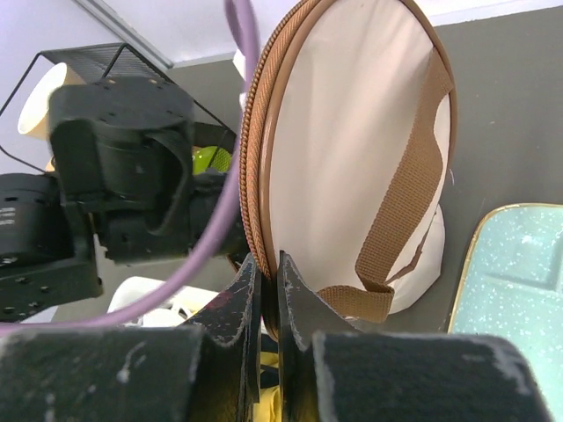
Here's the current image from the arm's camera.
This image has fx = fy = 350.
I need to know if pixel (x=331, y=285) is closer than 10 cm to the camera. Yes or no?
No
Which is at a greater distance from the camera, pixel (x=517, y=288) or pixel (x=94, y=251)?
Pixel (x=517, y=288)
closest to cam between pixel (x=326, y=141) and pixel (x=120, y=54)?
Pixel (x=326, y=141)
